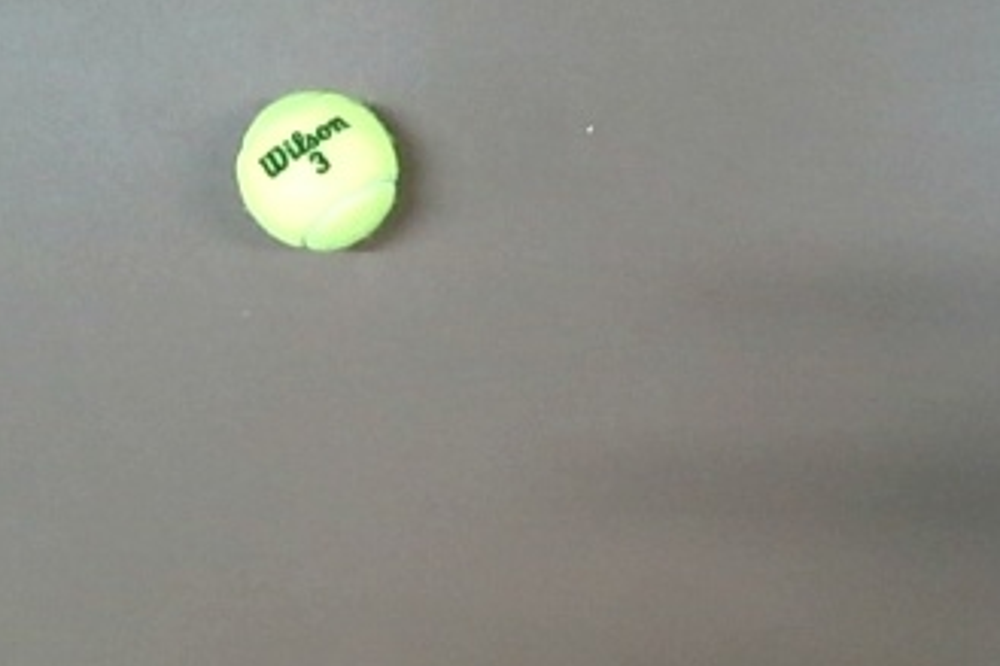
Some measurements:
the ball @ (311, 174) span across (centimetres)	6.9
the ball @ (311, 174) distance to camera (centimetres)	49.0
